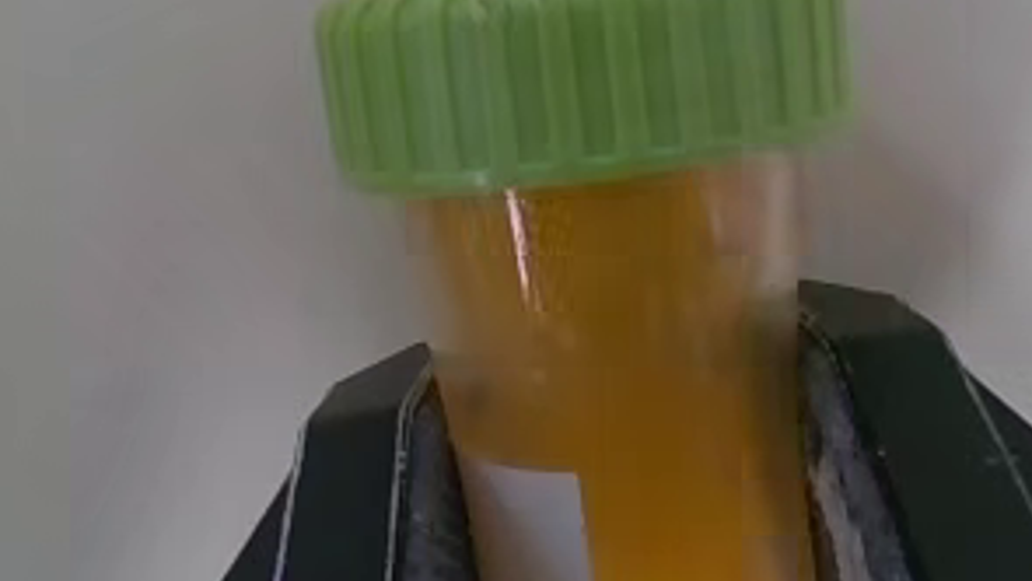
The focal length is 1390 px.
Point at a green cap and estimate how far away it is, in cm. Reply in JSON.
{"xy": [568, 68], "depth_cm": 7.7}
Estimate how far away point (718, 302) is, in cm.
8.3
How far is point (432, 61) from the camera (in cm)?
7.9
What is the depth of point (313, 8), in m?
0.10
